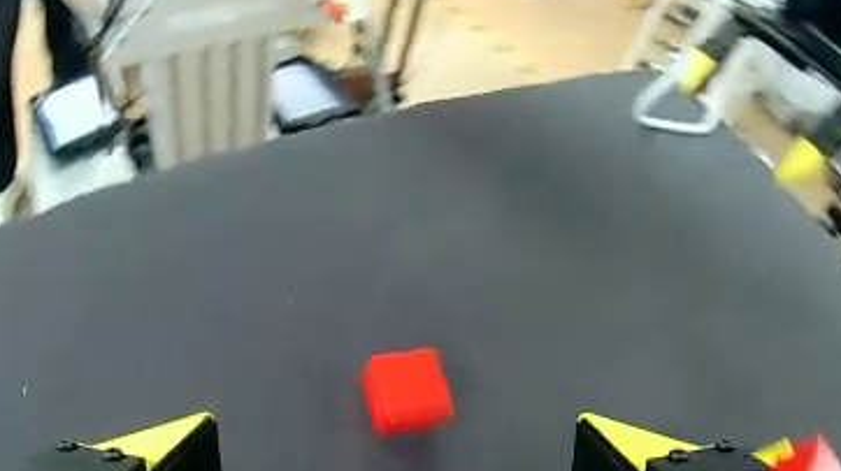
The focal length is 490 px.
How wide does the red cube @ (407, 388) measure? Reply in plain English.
I'd put it at 3.6 cm.

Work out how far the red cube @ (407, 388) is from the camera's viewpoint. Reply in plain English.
Looks like 20.7 cm.

